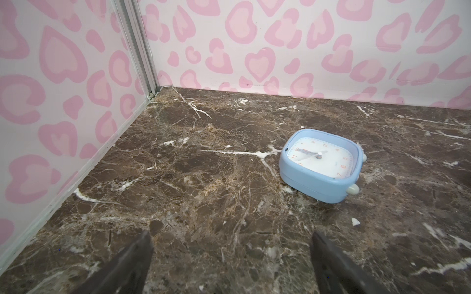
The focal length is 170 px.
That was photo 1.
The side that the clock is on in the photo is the right.
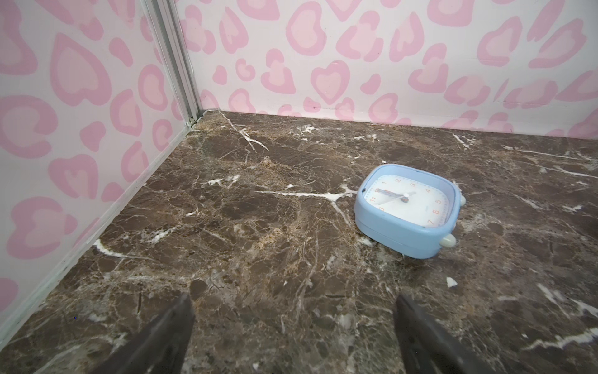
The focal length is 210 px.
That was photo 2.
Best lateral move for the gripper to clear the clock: left.
